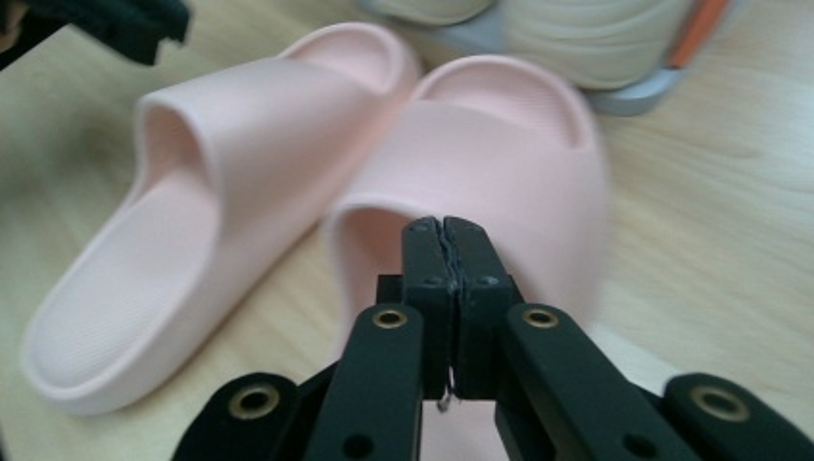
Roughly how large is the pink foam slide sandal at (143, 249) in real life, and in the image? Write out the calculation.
True size ≈ 24.8 cm
Opposite edges: (27, 374), (357, 23)
Apparent size = √((357 − 27)² + (374 − 23)²) = 482 px
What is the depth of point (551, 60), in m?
0.202
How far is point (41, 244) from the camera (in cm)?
27.6
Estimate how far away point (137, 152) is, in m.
0.298
